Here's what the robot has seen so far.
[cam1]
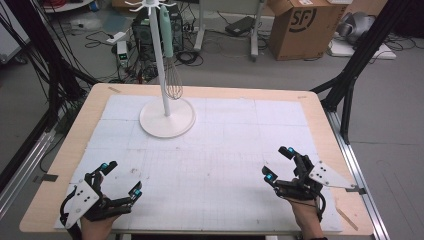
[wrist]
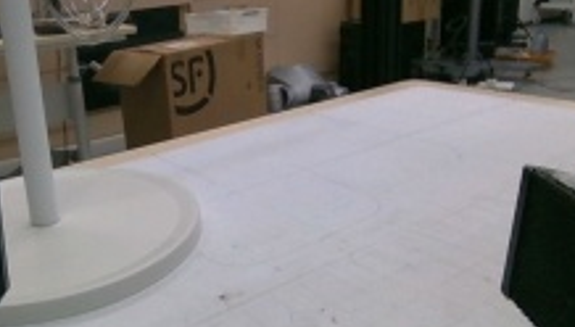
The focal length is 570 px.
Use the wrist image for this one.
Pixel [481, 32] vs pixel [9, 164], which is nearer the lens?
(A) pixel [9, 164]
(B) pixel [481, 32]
A
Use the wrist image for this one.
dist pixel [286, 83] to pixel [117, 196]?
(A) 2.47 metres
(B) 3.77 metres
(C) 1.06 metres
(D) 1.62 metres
A
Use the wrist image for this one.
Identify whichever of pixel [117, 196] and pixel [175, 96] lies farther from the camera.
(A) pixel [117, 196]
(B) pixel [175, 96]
B
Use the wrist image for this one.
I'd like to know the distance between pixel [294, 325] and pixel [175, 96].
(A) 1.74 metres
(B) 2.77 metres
A
